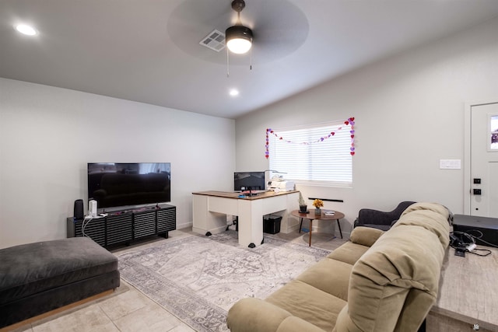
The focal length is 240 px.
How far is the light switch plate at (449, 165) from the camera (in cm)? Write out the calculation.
Opposite edges: (439, 164), (461, 164)
Physical size ~ 30.6 cm
Size in pixels = 461 - 439 = 22 px
Distance from the camera = focal length * physical size / size in pixels = 240 * 30.6 / 22 = 333.8 cm
